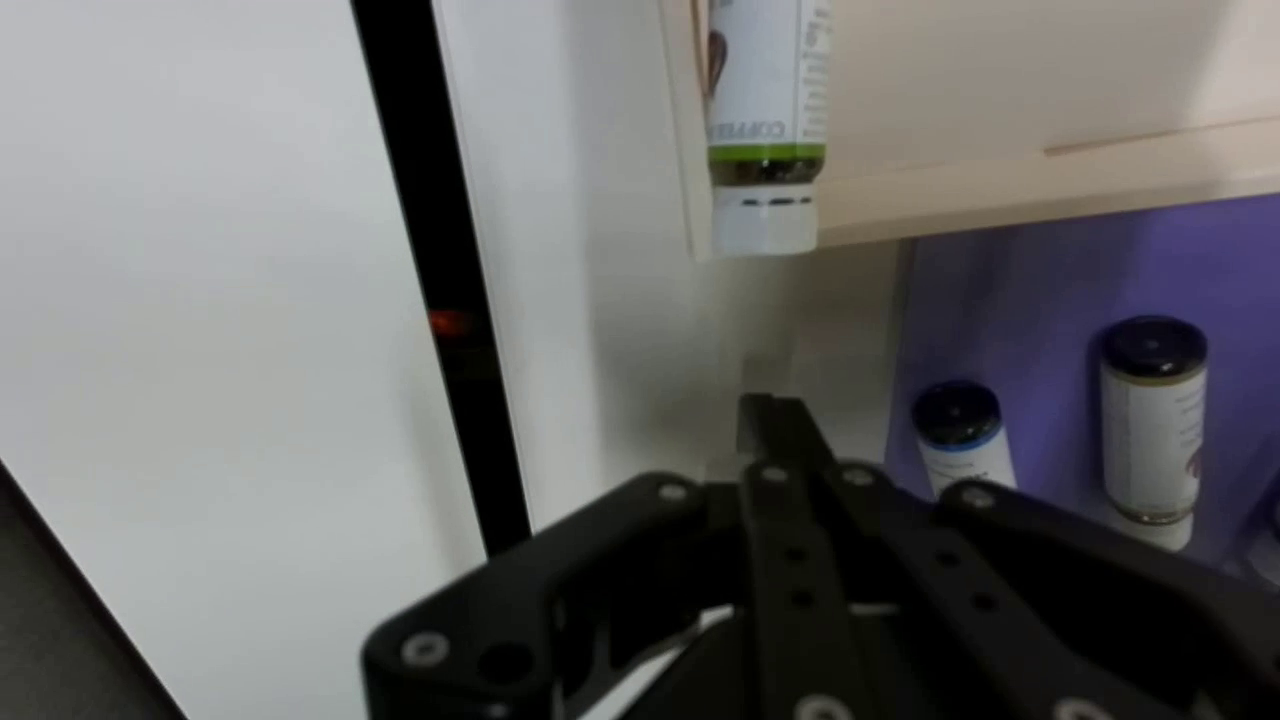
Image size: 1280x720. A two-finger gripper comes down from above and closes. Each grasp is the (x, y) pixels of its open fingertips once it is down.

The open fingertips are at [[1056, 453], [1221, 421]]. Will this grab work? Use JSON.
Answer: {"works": true}

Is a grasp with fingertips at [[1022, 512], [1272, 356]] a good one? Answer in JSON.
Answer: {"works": true}

